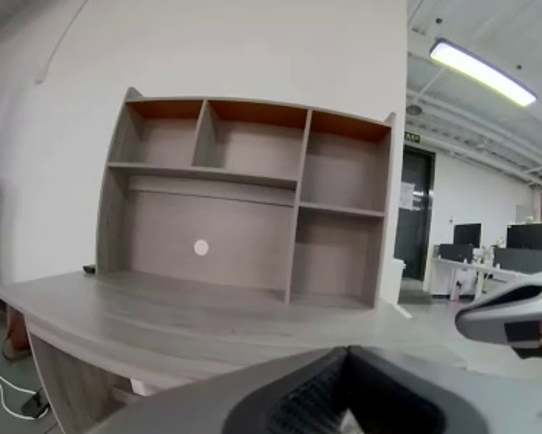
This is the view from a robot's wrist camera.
Seen from the camera, the surface at 445,276 lies at a depth of 282 centimeters.
Along the camera's viewing axis, the surface at 429,108 is 224 centimeters out.
The surface at 349,122 has a depth from the camera of 61 centimeters.
Looking through the camera, the surface at 425,189 is about 313 centimeters away.
